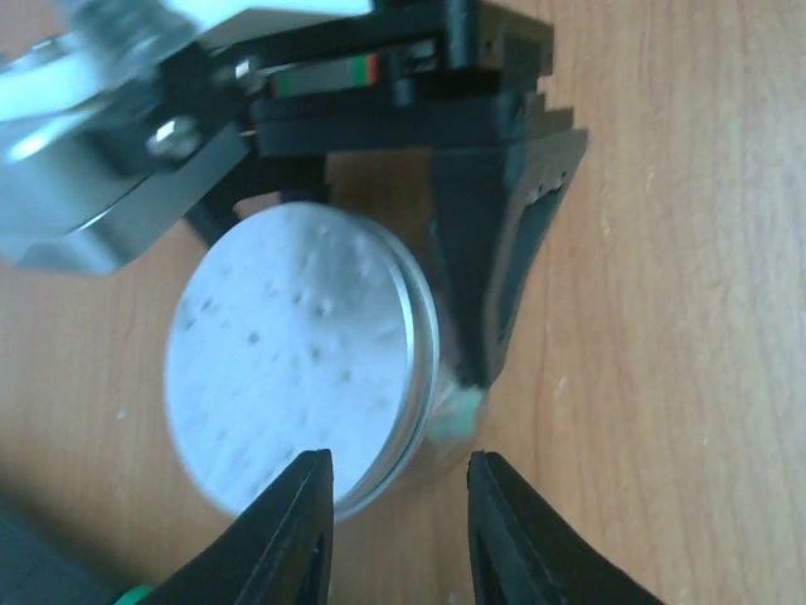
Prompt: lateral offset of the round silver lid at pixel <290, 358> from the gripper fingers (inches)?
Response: 1 inch left

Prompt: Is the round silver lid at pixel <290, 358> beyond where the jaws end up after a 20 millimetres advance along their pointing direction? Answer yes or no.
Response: yes

